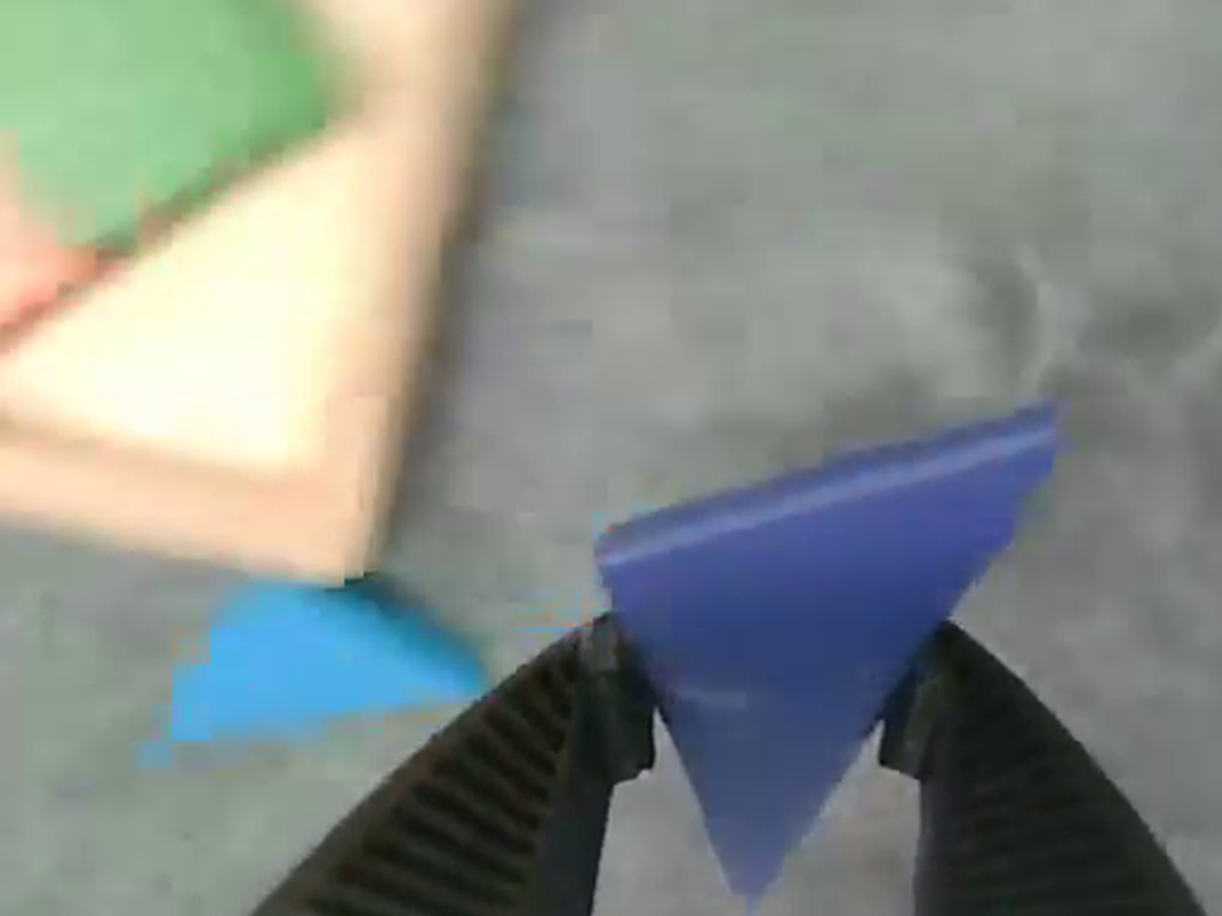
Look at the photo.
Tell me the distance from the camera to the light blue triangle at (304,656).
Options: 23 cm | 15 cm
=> 15 cm
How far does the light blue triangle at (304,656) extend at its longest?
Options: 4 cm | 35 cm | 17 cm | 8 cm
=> 4 cm
